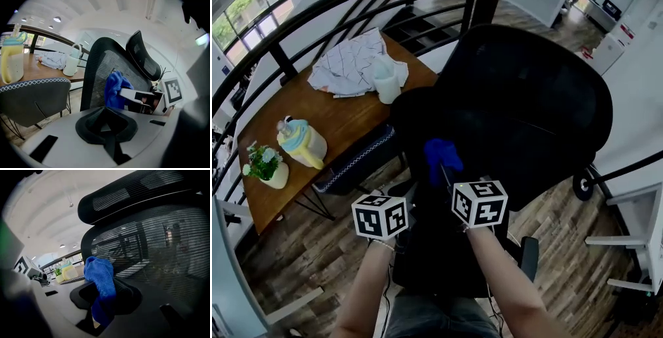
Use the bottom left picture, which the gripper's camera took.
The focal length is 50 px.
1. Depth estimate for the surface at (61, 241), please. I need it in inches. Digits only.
166.8
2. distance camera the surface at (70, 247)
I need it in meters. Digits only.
5.942
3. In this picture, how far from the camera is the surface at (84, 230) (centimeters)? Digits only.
454.9
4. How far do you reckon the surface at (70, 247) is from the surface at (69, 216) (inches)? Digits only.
181.8
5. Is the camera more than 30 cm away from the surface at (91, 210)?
No
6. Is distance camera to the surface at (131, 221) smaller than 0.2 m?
Yes
